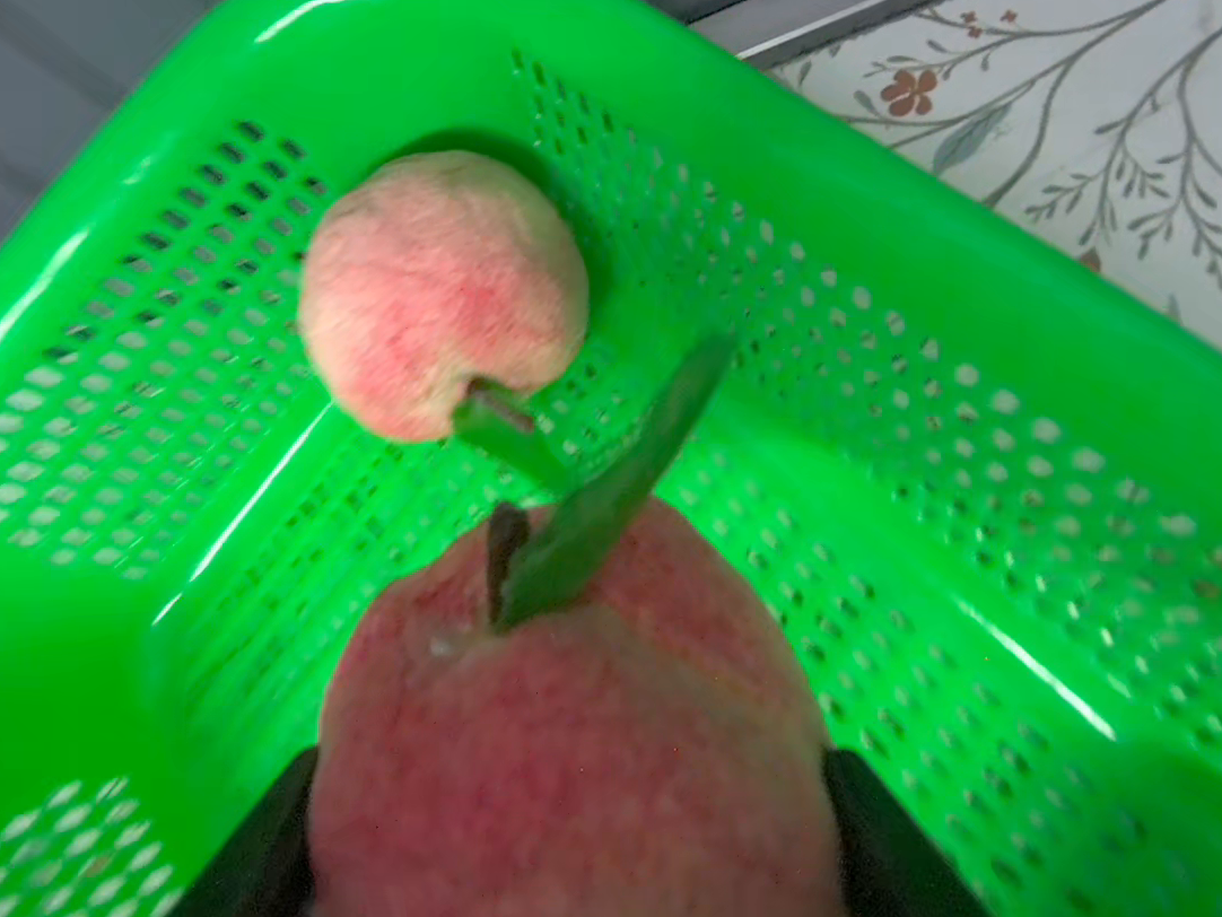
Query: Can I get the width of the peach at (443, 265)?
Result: Approximately 0.068 metres.
